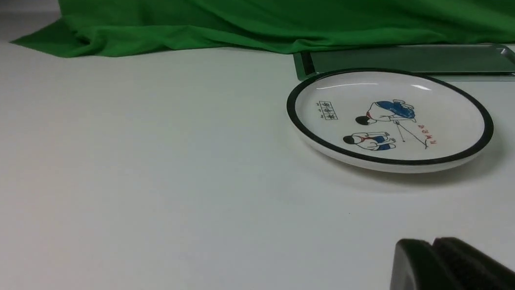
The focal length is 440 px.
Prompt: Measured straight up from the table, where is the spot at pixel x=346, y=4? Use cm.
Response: approximately 5.7 centimetres

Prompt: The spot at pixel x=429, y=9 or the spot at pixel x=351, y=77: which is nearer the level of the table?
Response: the spot at pixel x=351, y=77

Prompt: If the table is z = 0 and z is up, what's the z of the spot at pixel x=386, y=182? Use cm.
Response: approximately 0.0 centimetres

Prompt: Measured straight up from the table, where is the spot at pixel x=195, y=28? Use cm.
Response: approximately 2.5 centimetres

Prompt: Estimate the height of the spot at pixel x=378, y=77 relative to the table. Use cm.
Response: approximately 1.9 centimetres

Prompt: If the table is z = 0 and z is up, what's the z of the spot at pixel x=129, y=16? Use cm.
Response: approximately 4.0 centimetres

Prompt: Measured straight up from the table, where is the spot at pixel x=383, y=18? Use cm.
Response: approximately 3.7 centimetres

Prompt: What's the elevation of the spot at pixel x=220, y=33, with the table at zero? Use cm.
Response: approximately 2.0 centimetres

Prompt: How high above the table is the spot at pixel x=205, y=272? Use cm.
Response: approximately 0.0 centimetres

